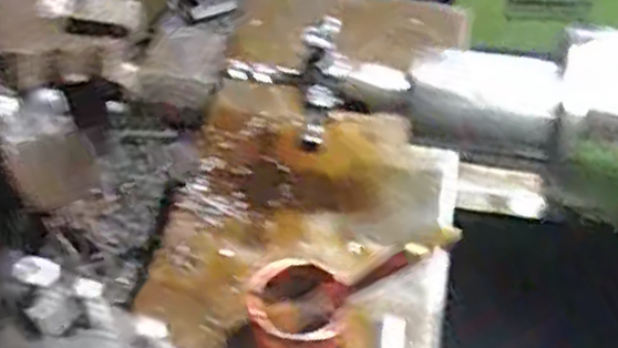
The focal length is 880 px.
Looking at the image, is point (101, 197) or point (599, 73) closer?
point (599, 73)

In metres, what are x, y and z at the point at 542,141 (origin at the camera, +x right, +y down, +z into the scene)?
(0.150, -0.021, 0.557)

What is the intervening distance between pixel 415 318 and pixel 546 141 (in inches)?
6.20

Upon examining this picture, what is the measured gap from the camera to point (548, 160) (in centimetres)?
56.2

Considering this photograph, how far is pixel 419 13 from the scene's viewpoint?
863 millimetres

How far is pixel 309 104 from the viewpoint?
59.4cm

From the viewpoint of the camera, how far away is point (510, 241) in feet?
2.737

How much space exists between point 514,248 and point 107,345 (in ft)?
1.615

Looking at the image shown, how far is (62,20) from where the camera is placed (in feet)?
1.985

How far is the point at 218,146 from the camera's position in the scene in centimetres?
72.4

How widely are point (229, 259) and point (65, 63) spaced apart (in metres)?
0.193

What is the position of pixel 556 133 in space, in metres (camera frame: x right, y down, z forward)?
(0.157, -0.026, 0.549)

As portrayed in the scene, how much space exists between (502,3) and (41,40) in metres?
1.239

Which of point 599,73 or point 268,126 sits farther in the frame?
point 268,126

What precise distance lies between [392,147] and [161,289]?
0.213m

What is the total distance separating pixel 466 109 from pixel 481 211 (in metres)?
0.272

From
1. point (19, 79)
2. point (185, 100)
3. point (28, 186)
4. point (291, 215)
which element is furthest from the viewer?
point (185, 100)

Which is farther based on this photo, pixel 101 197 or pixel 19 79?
pixel 101 197

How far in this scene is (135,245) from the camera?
0.832m

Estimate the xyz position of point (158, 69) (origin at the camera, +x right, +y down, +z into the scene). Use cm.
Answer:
(-14.3, -10.1, 86.0)

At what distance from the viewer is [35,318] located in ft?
1.545

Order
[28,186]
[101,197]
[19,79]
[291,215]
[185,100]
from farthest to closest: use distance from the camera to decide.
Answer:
[101,197]
[185,100]
[291,215]
[28,186]
[19,79]

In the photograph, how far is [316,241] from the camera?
67.7 cm
